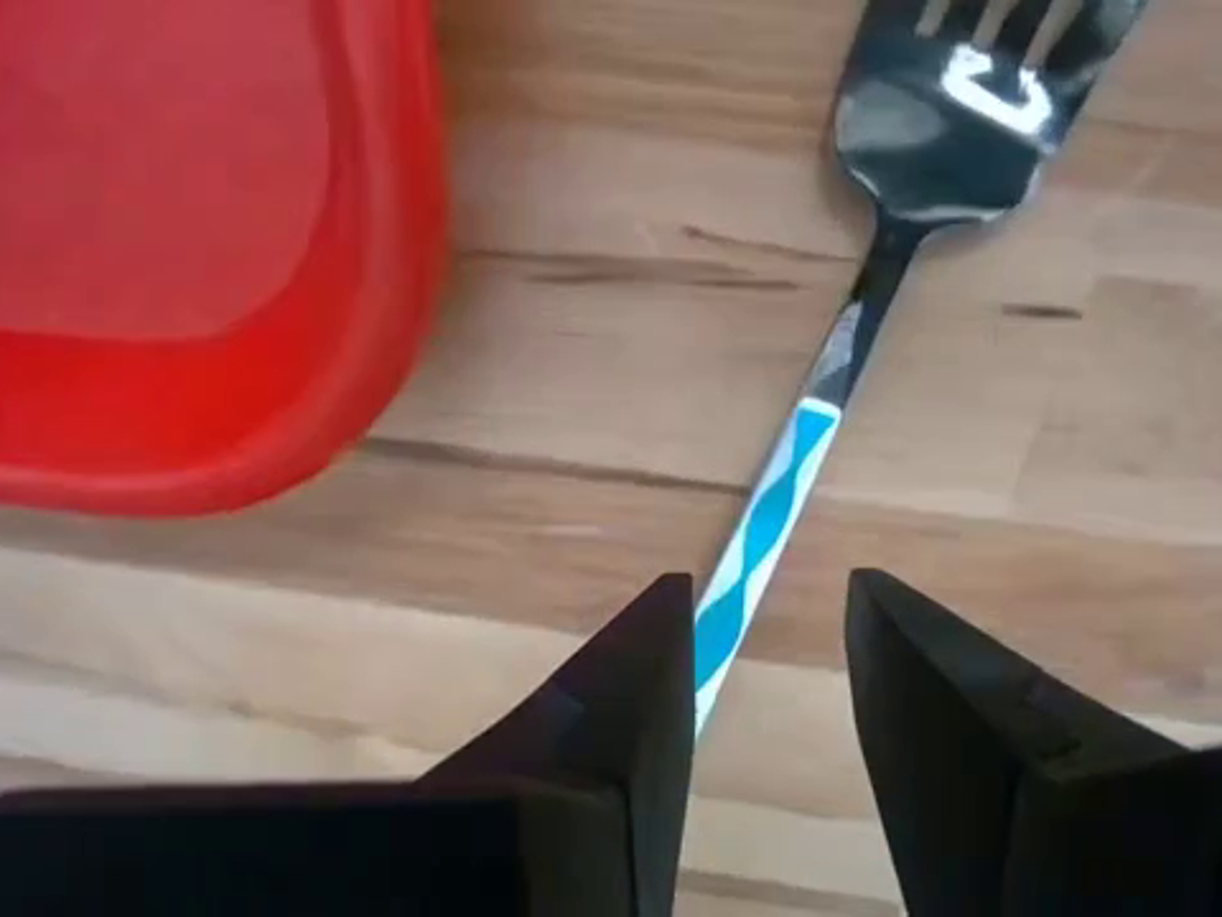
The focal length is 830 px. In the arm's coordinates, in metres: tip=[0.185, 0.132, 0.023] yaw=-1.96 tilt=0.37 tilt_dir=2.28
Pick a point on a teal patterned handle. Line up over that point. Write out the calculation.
Teal patterned handle: pixel (780, 497)
Where the gripper would land: (793, 450)
Gap right in the picture ≈ -0.002 m
Gap up in the picture ≈ -0.009 m
Picture right, in the arm's axes = (cos(yaw), sin(yaw)) = (cos(-1.96), sin(-1.96)) = (-0.379, -0.925)
Picture up, in the arm's axes = (-sin(yaw), cos(yaw)) = (0.925, -0.379)
Move = gap right × picture right + gap up × picture up = -0.002 × (-0.379, -0.925) + (-0.009) × (0.925, -0.379) = (-0.008, 0.005) m
Target = tip + move = (0.185, 0.132) + (-0.008, 0.005) = (0.177, 0.137) m
Length of the move = √((-0.008)² + 0.005²) = 0.009 m
Lined up before moving (within 0.02 m)? 0.009 < 0.02, so yes
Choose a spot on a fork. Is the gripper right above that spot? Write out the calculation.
Fork: pixel (971, 72)
Where the gripper would land: (793, 450)
Gap right in the picture ≈ 0.017 m
Gap up in the picture ≈ 0.057 m
Picture right, in the arm's axes = (cos(yaw), sin(yaw)) = (cos(-1.96), sin(-1.96)) = (-0.379, -0.925)
Picture up, in the arm's axes = (-sin(yaw), cos(yaw)) = (0.925, -0.379)
Move = gap right × picture right + gap up × picture up = 0.017 × (-0.379, -0.925) + 0.057 × (0.925, -0.379) = (0.046, -0.037) m
Target = tip + move = (0.185, 0.132) + (0.046, -0.037) = (0.231, 0.095) m
Length of the move = √(0.046² + (-0.037)²) = 0.059 m
Lined up (within 0.02 m)? 0.059 ≥ 0.02, so no
